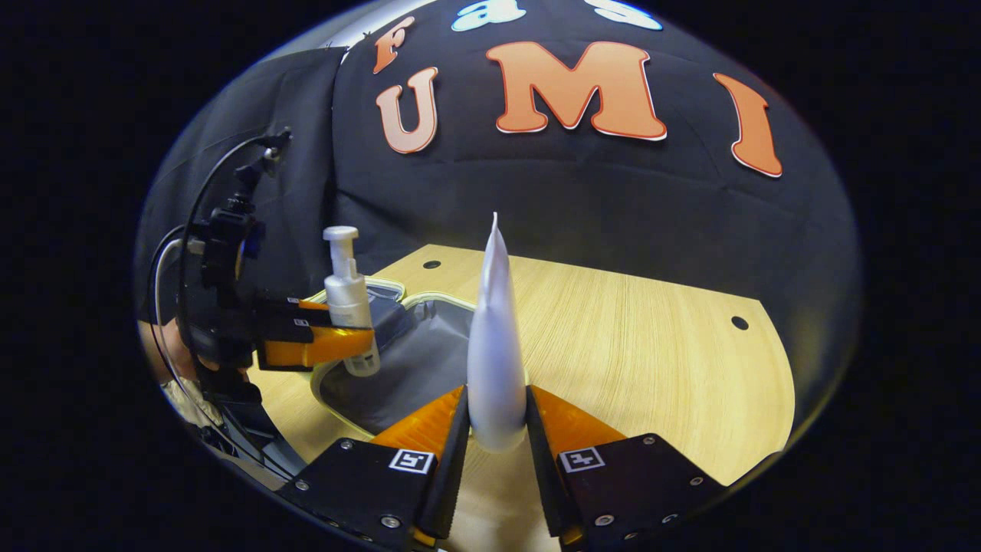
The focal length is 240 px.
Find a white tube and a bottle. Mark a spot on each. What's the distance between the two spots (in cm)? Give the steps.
White tube: pixel (495, 374), depth ≈ 11.0 cm
Bottle: pixel (346, 288), depth ≈ 20.3 cm
Offset in the image plane ≈ 15.0 cm
Depth offset = 20.3 - 11.0 = 9.3 cm
Distance = √(offset in the image plane² + depth offset²) = √(15.0² + 9.3²) = 17.6 cm
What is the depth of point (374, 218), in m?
0.836
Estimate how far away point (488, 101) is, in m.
0.417
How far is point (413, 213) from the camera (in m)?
0.752
